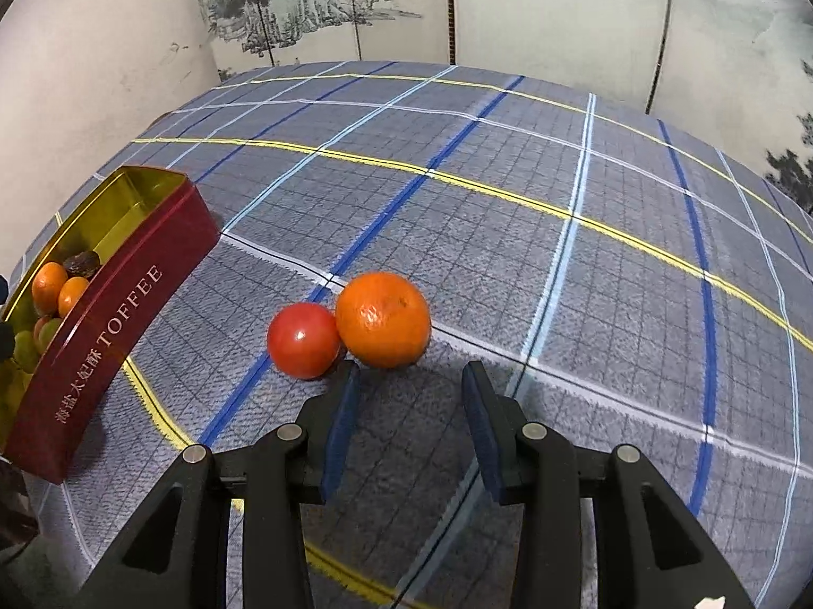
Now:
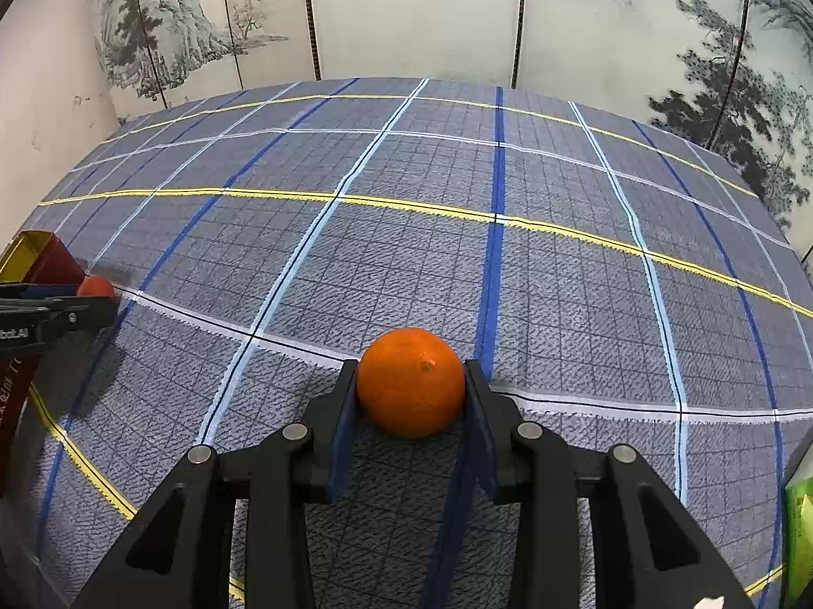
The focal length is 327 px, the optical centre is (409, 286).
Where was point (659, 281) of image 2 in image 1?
[791, 348]
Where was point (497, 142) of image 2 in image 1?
[679, 184]
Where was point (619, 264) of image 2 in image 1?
[772, 328]
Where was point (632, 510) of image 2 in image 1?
on the gripper
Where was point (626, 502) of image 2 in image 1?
on the gripper
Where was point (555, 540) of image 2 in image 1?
on the gripper
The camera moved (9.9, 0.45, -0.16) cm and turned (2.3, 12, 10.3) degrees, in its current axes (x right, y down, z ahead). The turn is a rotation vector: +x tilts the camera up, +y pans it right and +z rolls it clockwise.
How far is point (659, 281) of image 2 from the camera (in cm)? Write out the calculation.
Same point in image 1: (791, 348)
Lens distortion: too large to triangulate
Estimated depth ≈ 15.7 cm
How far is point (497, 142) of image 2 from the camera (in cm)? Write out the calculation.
Same point in image 1: (679, 184)
Lens distortion: too large to triangulate
Estimated depth ≈ 25.9 cm
